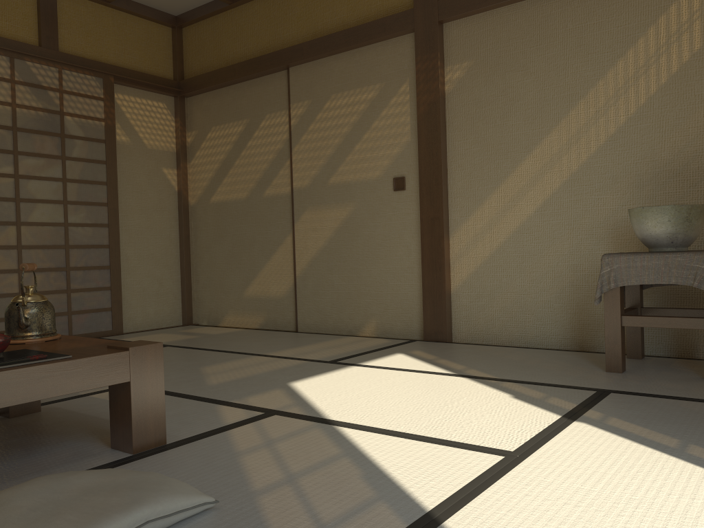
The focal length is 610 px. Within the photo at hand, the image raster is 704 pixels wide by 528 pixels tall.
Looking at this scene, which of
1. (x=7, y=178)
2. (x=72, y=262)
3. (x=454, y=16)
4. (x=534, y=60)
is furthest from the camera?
(x=72, y=262)

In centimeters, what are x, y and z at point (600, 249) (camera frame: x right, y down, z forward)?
(150, -9, 367)

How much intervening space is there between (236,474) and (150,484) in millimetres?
323

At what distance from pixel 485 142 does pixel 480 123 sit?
0.14m

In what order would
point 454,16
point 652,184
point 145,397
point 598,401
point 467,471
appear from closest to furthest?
point 467,471 < point 145,397 < point 598,401 < point 652,184 < point 454,16

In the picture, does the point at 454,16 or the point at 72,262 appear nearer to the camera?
the point at 454,16

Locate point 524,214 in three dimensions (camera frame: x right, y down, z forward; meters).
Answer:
(1.12, -0.32, 3.95)

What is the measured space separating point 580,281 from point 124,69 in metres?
4.25

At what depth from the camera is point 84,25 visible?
5.22 metres

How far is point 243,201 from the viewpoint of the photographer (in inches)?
219

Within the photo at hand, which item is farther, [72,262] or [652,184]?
[72,262]

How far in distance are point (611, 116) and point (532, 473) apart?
2615 millimetres

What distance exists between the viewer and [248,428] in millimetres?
2244

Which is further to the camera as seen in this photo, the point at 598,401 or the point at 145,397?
the point at 598,401

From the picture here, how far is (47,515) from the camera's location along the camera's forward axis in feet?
4.34

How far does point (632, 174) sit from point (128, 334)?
13.6 ft

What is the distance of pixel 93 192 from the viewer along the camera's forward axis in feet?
16.9

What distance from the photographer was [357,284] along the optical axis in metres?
4.78

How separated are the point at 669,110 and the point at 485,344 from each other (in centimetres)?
181

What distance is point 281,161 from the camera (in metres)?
5.26

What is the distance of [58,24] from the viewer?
198 inches

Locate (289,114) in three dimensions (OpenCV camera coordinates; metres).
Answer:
(-0.53, -1.26, 5.15)

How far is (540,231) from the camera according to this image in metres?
3.89
